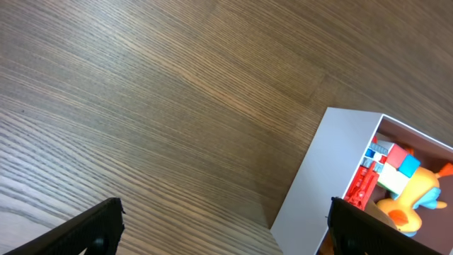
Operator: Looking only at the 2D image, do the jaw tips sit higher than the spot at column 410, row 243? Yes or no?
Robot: Yes.
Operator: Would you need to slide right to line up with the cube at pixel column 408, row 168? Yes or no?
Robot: yes
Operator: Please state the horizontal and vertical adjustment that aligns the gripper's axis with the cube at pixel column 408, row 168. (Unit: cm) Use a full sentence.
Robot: In the end effector's frame, pointing the fingers straight at the cube at pixel column 408, row 168 calls for a shift of 22.4 centimetres right and 9.7 centimetres down.
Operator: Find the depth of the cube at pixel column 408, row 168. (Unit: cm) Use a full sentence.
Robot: Along the camera's viewing axis, the cube at pixel column 408, row 168 is 28.1 centimetres out.
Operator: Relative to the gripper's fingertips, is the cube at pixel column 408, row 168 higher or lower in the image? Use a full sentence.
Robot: In the image, the cube at pixel column 408, row 168 appears higher than the gripper's fingertips.
